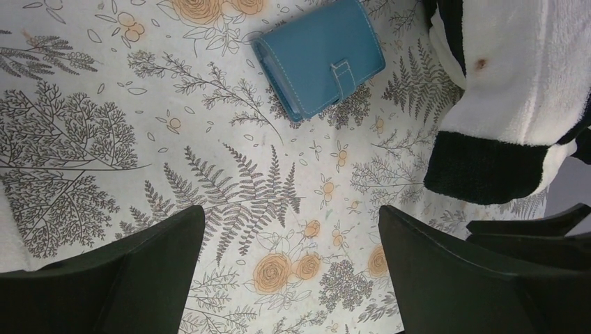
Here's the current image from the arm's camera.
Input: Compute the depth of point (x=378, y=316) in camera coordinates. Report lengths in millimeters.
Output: roughly 374 mm
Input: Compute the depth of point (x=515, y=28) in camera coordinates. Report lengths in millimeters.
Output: roughly 192 mm
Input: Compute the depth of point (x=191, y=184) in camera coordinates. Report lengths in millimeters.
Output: roughly 230 mm
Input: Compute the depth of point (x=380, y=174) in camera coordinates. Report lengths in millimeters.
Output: roughly 340 mm
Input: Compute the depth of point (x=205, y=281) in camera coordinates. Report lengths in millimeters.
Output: roughly 247 mm
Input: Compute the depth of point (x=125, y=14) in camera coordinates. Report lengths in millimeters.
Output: roughly 193 mm
